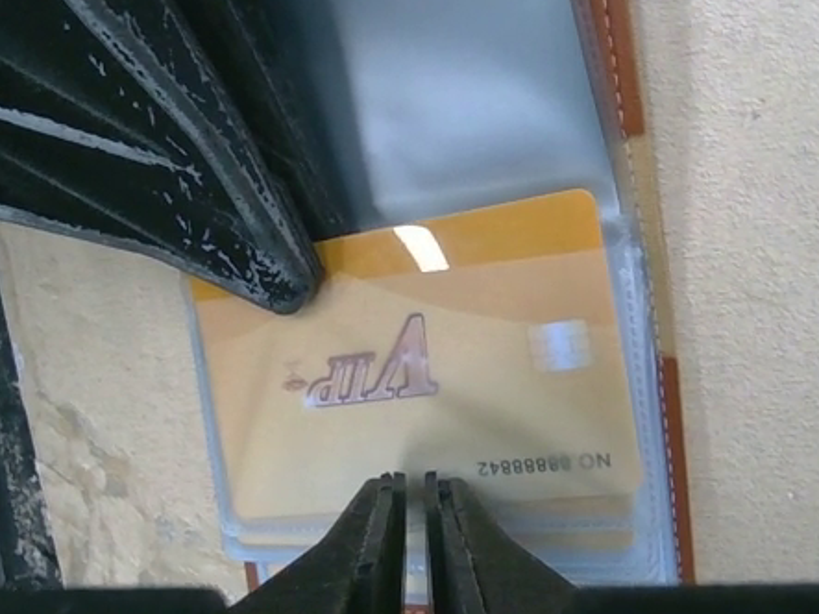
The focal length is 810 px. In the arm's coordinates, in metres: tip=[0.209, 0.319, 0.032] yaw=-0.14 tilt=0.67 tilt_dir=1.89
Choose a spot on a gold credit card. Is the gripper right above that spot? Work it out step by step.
Gold credit card: at (444, 368)
Spot straight below the gripper: (459, 465)
Error right in the image ≈ 0.003 m
Error up in the image ≈ 0.026 m
Image right, in the arm's axes = (cos(yaw), sin(yaw)) = (cos(-0.14), sin(-0.14)) = (0.990, -0.140)
Image up, in the arm's axes = (-sin(yaw), cos(yaw)) = (0.140, 0.990)
Move = error right × image right + error up × image up = 0.003 × (0.990, -0.140) + 0.026 × (0.140, 0.990) = (0.007, 0.025) m
New position = tip + move = (0.209, 0.319) + (0.007, 0.025) = (0.216, 0.344) m
Distance to move = √(0.007² + 0.025²) = 0.026 m
Lined up (within 0.02 m)? 0.026 ≥ 0.02, so no
